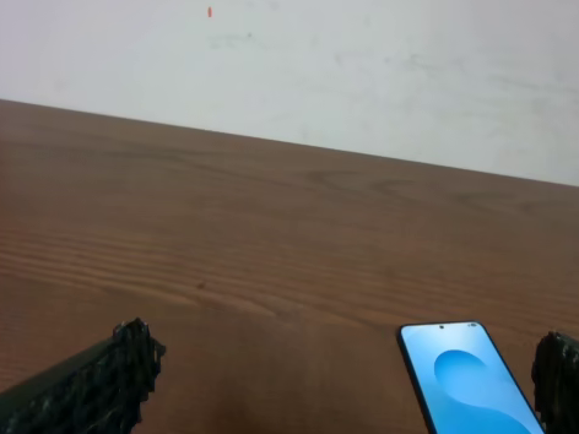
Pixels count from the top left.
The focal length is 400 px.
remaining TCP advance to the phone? 0.117 metres
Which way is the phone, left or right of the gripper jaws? right
